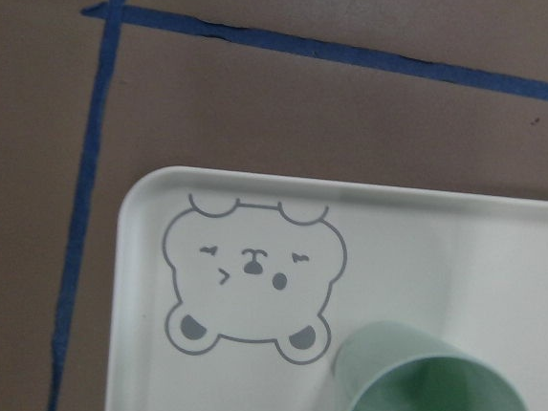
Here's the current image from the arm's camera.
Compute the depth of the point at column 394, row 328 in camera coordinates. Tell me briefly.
About 24.8 centimeters.

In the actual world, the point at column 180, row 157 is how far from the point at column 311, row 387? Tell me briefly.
Roughly 15.0 centimeters.

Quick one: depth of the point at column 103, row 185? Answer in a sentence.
I'd estimate 25.0 centimeters.

